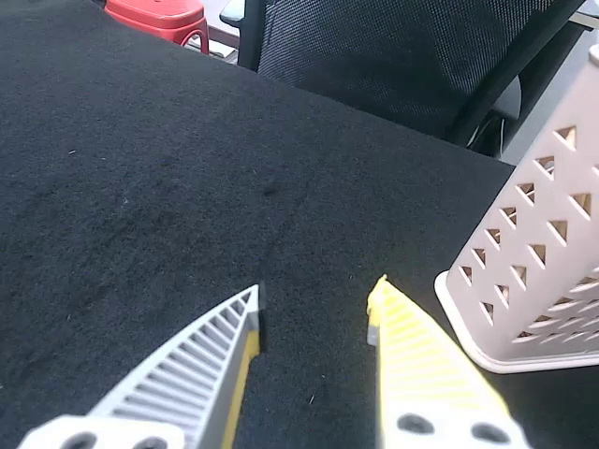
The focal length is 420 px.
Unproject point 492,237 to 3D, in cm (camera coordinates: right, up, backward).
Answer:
(10.1, -0.9, -21.4)

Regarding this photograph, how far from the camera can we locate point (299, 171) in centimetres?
33.6

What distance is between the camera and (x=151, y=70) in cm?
40.4

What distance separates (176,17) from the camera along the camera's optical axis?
4.791 ft

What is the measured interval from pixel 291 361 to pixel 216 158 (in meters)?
0.17

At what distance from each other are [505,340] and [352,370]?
0.08 meters

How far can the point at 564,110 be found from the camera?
0.552ft

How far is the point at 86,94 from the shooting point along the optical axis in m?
0.35

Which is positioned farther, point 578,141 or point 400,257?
point 400,257

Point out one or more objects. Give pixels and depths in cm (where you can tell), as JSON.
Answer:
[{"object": "black mesh chair", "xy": [392, 56]}, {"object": "red stool", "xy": [158, 14], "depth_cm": 143.3}]

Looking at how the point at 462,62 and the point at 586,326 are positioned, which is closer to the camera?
the point at 586,326

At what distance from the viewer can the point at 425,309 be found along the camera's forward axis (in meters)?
0.26

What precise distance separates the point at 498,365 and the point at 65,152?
30.2 cm

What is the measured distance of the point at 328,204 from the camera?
31.3 centimetres

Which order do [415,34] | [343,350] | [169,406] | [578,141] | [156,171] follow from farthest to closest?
1. [415,34]
2. [156,171]
3. [343,350]
4. [578,141]
5. [169,406]

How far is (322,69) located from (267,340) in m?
0.51

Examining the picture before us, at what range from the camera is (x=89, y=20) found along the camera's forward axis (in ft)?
1.48

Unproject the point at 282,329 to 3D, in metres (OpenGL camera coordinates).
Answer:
(-0.004, -0.060, -0.230)
